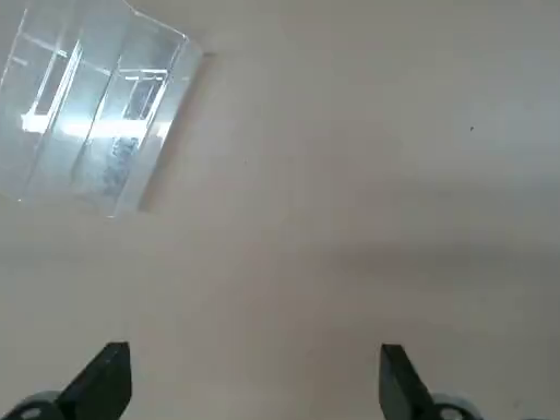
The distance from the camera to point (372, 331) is 587 mm.
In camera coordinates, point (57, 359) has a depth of 617 mm.
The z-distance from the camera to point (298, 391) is 604 mm.
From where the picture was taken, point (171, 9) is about 545 mm away.
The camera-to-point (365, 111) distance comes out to 550 mm.
